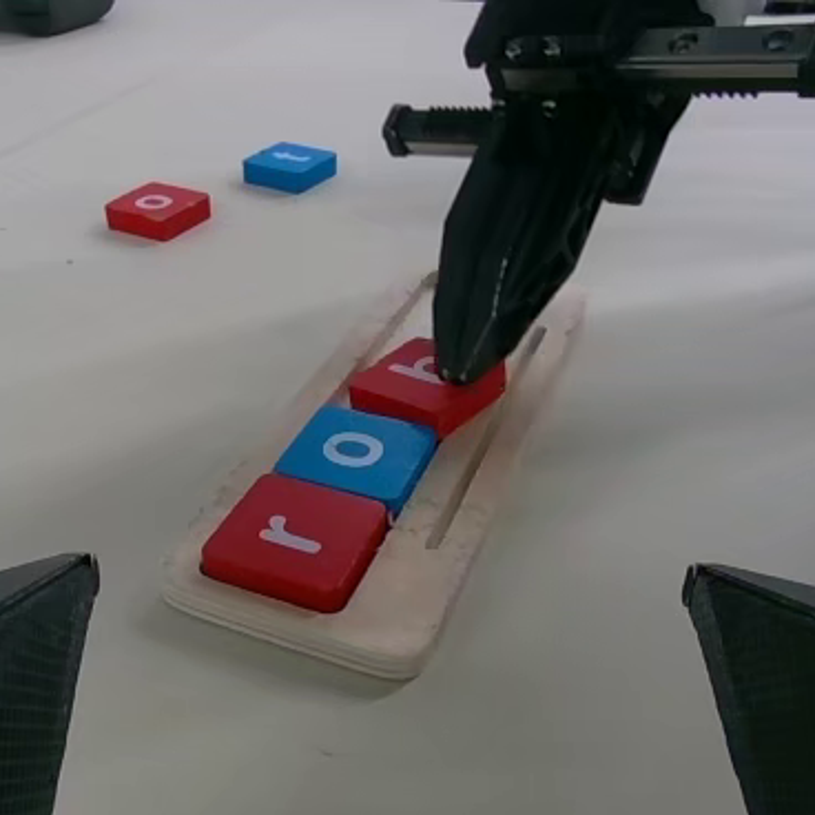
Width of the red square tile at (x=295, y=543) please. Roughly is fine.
approx. 0.03 m
